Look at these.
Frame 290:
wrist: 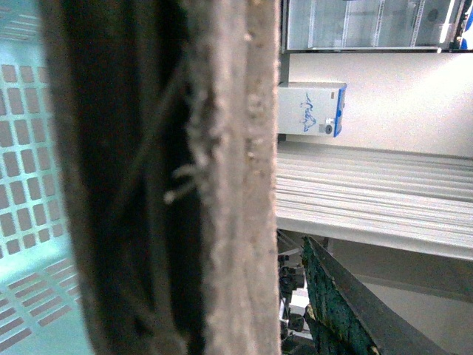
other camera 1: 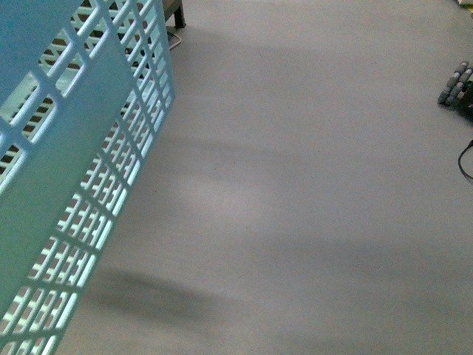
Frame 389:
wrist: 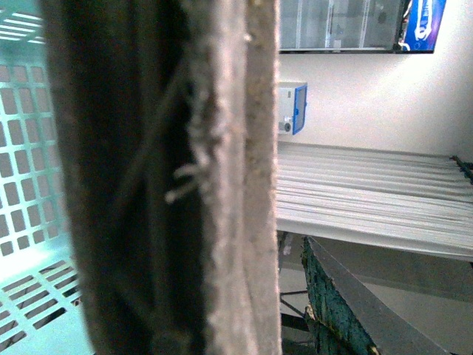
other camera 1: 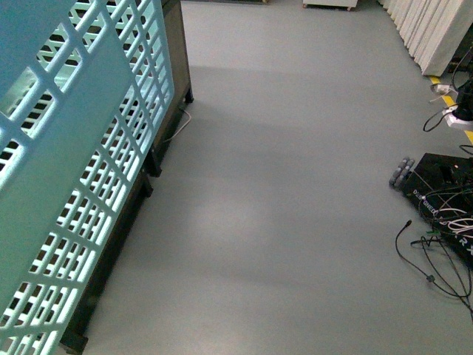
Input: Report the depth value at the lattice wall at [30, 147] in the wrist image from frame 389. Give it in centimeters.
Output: About 27.1 cm
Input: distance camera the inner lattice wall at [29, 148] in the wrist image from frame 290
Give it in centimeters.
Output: About 27.2 cm
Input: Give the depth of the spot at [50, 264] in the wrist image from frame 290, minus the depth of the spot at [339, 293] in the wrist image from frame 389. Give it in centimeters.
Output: 21.8 cm
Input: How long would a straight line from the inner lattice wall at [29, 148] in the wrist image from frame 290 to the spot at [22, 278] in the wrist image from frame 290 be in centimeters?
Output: About 12.1 cm
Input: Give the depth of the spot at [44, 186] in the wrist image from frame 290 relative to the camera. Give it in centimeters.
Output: About 28.9 cm
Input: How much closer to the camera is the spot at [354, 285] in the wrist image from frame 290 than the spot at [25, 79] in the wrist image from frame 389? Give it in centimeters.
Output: 18.1 cm
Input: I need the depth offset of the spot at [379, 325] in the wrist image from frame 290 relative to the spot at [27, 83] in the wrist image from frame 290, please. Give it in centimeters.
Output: About -19.5 cm
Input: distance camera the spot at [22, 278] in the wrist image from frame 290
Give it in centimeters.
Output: About 27.0 cm
